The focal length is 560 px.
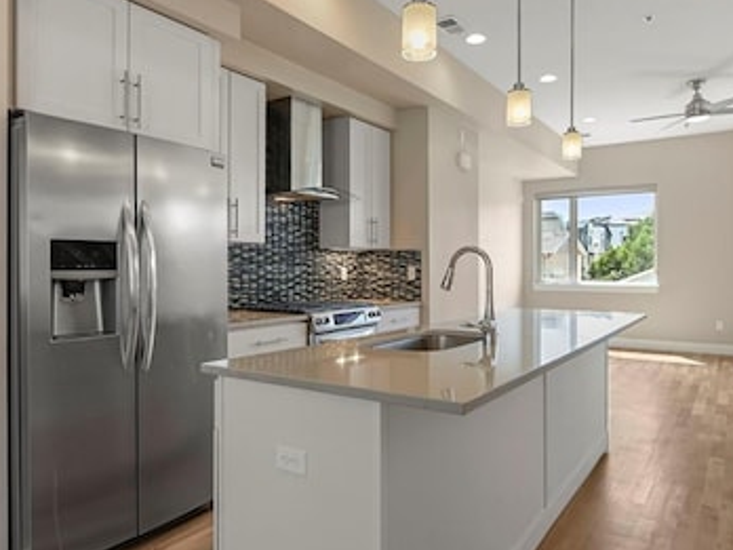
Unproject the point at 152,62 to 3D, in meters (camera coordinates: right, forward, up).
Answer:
(-1.00, 2.69, 1.01)

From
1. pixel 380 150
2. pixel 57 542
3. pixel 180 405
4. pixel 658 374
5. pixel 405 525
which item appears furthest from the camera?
pixel 658 374

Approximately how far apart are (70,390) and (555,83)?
193 inches

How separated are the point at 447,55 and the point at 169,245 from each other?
123 inches

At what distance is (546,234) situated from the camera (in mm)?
9178

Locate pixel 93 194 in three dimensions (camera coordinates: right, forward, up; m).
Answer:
(-1.10, 2.34, 0.33)

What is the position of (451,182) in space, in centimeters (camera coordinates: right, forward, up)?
(80, 518, 86)

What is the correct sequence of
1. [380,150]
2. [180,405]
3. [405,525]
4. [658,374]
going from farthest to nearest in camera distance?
[658,374]
[380,150]
[180,405]
[405,525]

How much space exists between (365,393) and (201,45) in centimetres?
225

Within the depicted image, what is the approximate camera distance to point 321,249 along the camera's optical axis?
4.95m

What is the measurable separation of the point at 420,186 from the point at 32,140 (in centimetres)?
320

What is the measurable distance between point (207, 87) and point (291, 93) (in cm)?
116

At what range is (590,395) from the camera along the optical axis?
337cm

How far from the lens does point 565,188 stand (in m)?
8.71

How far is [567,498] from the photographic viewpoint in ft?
9.61

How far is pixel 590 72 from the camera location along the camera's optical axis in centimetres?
506

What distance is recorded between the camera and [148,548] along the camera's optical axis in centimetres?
254

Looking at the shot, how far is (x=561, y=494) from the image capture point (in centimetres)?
283

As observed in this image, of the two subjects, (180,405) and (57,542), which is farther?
(180,405)

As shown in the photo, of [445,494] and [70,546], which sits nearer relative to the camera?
[445,494]

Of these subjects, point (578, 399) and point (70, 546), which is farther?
point (578, 399)

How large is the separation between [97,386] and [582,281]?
7.67 m

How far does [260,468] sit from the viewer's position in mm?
1706
